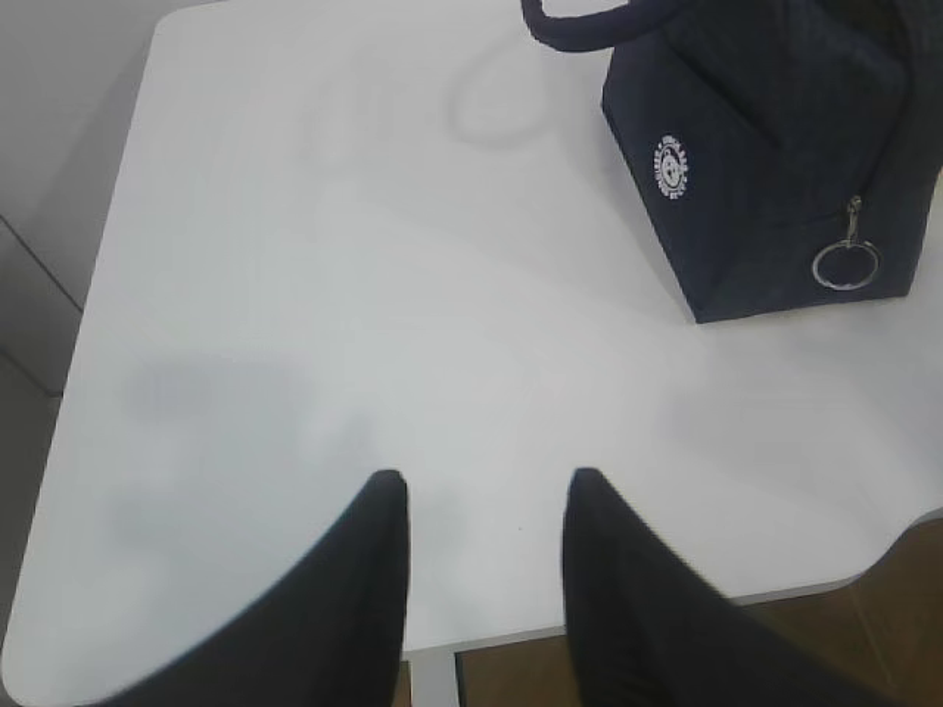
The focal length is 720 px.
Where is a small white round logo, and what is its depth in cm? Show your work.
Position in the image: (672, 165)
Opposite edges: (666, 136), (675, 200)
Span in the image = sqrt((675 - 666)^2 + (200 - 136)^2) = 65 px
Real span: about 3.3 cm
Distance = focal length * real span / span in the image = 720 * 3.3 / 65 = 36.6 cm
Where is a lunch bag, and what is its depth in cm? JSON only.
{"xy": [752, 162], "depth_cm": 31.3}
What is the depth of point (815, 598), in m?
0.318
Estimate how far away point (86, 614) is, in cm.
33.3
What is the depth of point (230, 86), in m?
0.556
